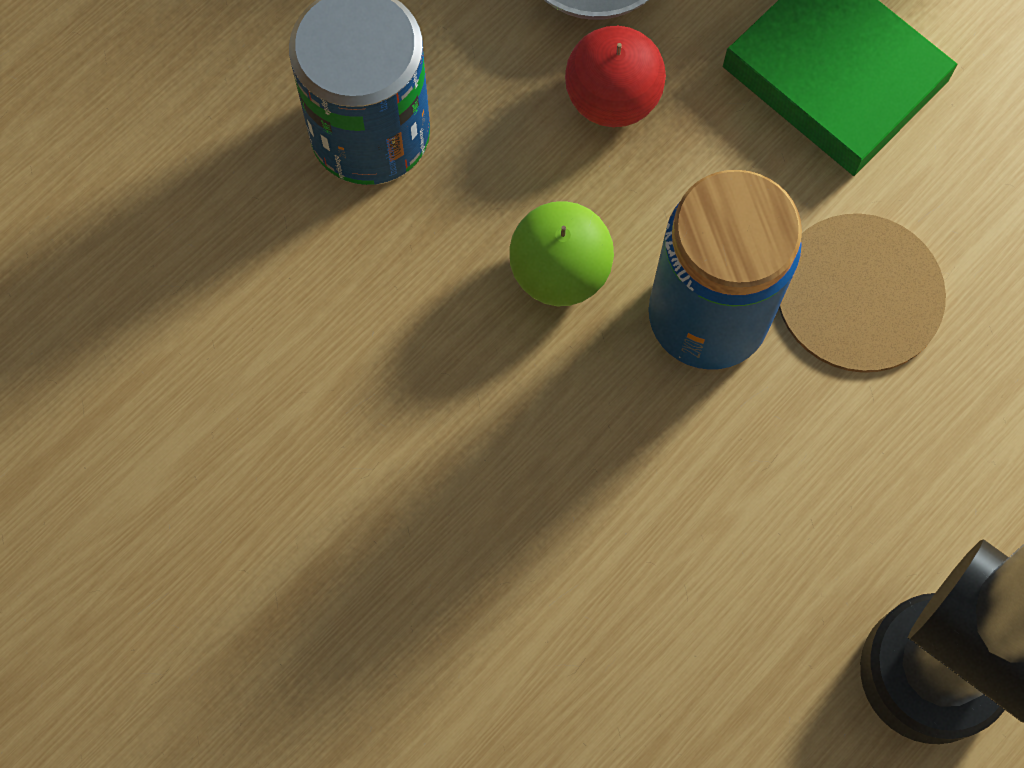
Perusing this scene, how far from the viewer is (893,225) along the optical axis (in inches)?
39.02

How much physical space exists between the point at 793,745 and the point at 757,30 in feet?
1.408

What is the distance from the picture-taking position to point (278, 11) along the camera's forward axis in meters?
1.039

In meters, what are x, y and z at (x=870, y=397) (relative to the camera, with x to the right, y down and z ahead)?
(0.210, 0.008, 0.961)

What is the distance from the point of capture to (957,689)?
82.2 centimetres

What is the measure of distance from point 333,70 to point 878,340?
352mm

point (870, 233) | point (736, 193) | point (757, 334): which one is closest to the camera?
point (736, 193)

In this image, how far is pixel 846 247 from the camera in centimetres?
98.6

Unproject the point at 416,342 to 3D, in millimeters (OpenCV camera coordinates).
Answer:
(-56, -24, 971)

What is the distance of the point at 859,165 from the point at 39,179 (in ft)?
1.632

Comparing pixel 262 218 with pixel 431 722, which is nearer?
pixel 431 722

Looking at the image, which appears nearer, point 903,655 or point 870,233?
point 903,655

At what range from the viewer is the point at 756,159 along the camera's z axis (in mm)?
1009

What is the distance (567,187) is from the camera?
1.002 metres

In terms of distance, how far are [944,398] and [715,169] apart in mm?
195

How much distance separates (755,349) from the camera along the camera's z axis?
95.7 cm

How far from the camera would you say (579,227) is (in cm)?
93.5
